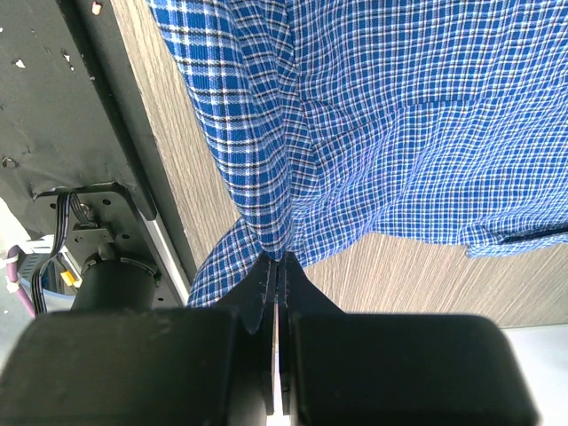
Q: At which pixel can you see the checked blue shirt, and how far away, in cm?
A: <399, 133>, 23.3 cm
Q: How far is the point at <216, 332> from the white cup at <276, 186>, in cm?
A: not in this picture
